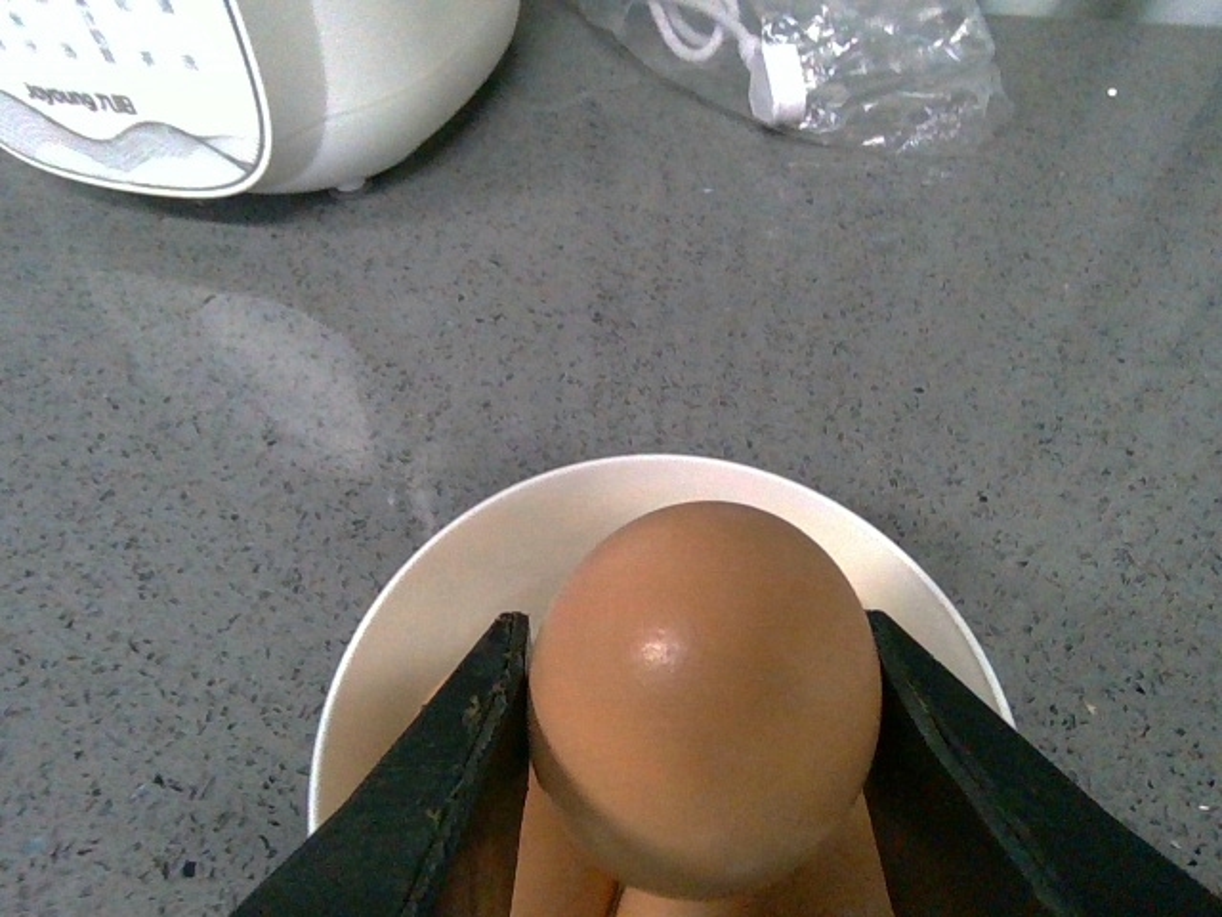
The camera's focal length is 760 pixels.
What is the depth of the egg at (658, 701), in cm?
8.3
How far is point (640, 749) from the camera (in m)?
0.078
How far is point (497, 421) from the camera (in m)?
0.234
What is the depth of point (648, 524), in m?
0.093
